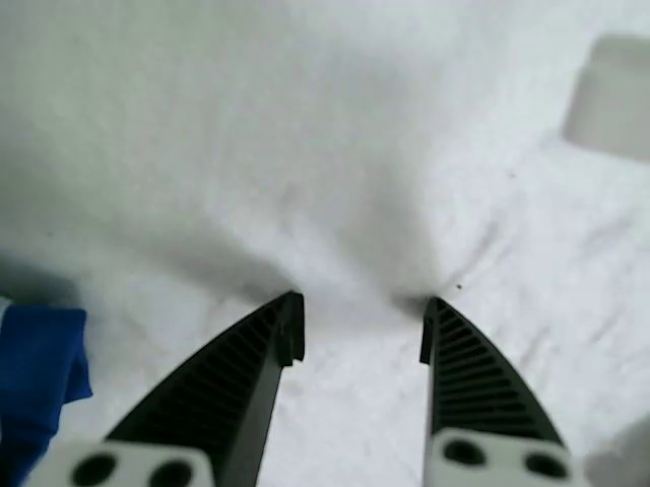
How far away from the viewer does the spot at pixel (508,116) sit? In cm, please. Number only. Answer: 9.3
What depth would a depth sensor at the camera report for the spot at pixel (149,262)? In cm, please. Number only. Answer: 11.5
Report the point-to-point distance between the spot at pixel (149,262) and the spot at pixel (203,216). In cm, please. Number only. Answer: 2.1
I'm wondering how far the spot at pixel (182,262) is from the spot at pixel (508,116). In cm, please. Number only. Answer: 8.2
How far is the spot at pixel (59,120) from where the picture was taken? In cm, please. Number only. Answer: 9.3
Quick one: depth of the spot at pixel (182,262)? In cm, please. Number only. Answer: 11.5
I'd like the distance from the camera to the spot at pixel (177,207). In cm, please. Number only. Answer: 10.5
